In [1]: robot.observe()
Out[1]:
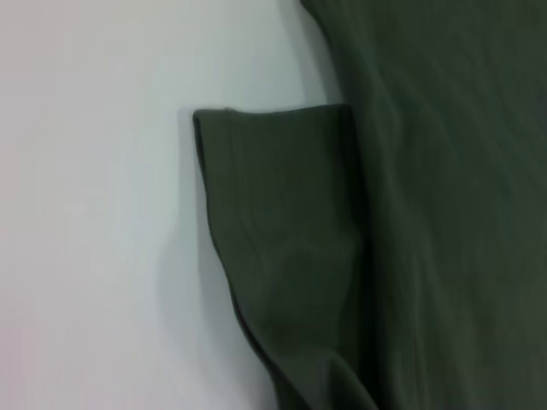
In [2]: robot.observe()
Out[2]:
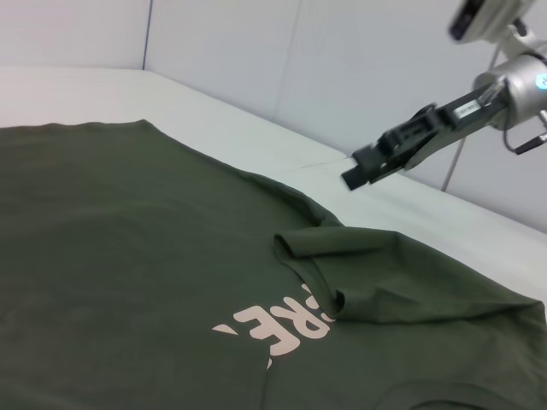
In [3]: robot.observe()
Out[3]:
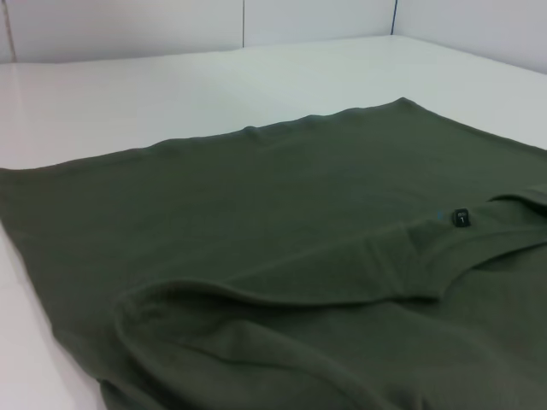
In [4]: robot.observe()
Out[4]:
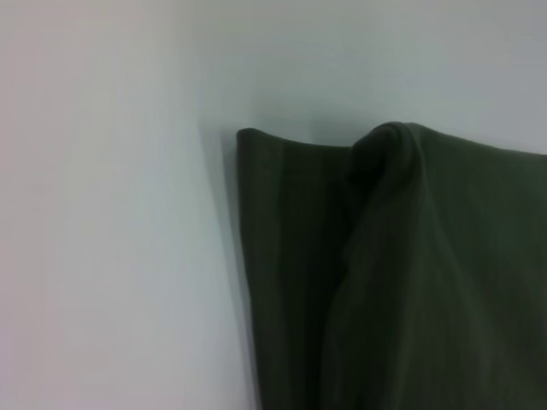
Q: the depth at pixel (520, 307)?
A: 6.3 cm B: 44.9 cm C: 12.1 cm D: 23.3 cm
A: D: 23.3 cm
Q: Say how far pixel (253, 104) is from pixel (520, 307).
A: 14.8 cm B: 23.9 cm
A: A: 14.8 cm
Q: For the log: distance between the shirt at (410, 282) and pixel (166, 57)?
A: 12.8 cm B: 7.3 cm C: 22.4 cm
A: A: 12.8 cm
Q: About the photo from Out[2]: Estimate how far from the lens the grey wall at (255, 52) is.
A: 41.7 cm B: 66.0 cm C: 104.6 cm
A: C: 104.6 cm
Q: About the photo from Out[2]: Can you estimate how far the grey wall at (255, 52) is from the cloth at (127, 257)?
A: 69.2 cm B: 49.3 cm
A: A: 69.2 cm
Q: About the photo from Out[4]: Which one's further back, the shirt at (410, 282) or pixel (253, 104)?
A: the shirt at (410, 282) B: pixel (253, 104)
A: B: pixel (253, 104)
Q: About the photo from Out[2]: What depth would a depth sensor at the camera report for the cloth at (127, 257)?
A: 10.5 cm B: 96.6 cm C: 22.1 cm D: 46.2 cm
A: D: 46.2 cm
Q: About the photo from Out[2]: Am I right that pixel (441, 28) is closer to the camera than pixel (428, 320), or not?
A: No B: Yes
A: A: No
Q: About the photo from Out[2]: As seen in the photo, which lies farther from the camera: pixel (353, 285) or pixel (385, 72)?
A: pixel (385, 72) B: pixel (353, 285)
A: A: pixel (385, 72)
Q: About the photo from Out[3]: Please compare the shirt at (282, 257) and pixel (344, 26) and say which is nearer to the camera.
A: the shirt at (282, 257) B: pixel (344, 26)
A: A: the shirt at (282, 257)
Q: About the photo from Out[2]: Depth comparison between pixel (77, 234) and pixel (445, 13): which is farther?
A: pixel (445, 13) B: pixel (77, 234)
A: A: pixel (445, 13)
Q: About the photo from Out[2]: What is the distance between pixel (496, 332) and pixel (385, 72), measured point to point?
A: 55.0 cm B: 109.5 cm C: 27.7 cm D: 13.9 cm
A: A: 55.0 cm
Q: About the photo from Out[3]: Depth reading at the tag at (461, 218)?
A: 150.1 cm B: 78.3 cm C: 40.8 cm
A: C: 40.8 cm
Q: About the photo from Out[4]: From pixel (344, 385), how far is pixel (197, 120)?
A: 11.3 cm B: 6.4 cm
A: A: 11.3 cm
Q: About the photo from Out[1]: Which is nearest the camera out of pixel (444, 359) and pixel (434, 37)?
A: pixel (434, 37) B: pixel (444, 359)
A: B: pixel (444, 359)
